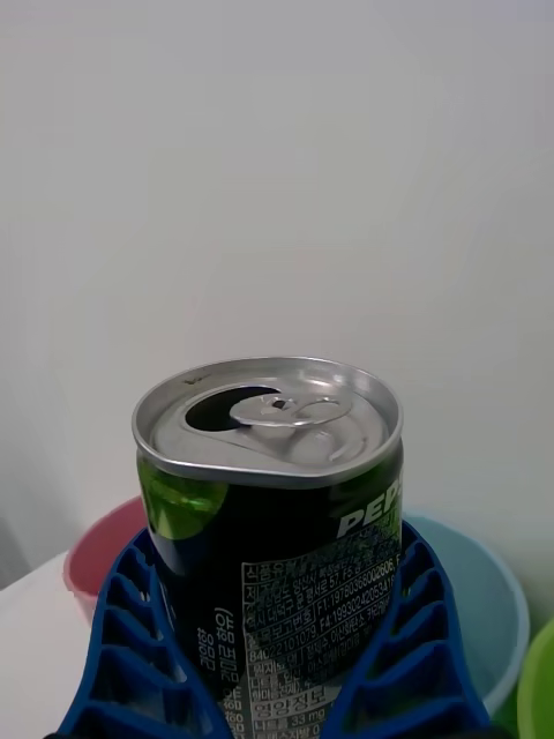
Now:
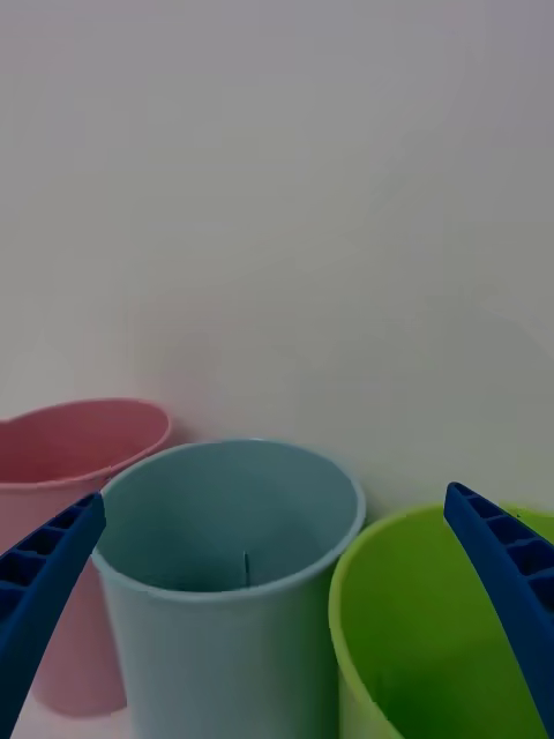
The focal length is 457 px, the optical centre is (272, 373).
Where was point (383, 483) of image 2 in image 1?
[529, 550]
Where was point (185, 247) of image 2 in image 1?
[256, 314]
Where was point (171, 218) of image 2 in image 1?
[237, 286]
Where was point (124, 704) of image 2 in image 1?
out of view
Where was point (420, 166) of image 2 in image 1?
[523, 187]
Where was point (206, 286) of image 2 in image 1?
[285, 351]
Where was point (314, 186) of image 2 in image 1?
[393, 229]
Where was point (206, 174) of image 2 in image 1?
[268, 236]
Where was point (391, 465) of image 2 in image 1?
[537, 530]
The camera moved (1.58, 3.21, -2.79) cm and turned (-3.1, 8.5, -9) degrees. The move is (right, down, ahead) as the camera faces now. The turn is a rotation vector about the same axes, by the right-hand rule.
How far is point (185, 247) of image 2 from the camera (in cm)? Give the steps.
Same point in image 1: (256, 314)
Lens distortion: small
With the camera's turn undone = (256, 314) rotated by (3.1, -8.5, 9) degrees = (199, 280)
Disparity in y = 280 - 247 = 33 px
Pixels from centre = 280 - 373 = -93 px
Depth = (focal length × move down - pixels from centre × move ahead) / disparity = (457 × 3.21 - (-93) × (-2.79)) / 33 = (1466.97 - 259.47) / 33 = 1207.5 / 33 = 36.6 cm
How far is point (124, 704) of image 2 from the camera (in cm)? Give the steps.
Same point in image 1: out of view, so can't triangulate
Depth by eye ≈ 37.9 cm
